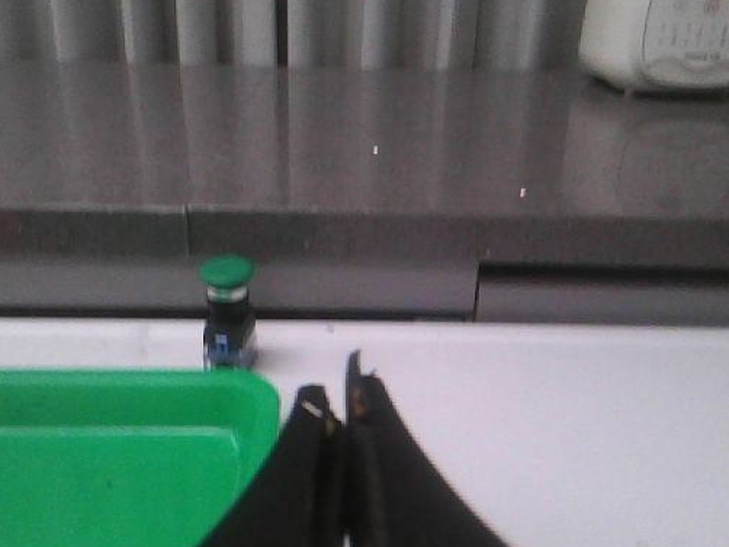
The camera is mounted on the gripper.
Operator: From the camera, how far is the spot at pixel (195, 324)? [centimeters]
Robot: Approximately 57.3 cm.
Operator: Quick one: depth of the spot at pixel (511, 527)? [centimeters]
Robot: Approximately 39.2 cm.
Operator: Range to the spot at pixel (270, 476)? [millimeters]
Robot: Approximately 85 mm.
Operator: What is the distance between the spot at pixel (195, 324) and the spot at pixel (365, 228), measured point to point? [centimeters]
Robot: Approximately 15.9 cm.
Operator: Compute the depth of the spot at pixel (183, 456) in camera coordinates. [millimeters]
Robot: Approximately 426 mm.
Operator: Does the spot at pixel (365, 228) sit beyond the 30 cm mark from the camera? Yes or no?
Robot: Yes.
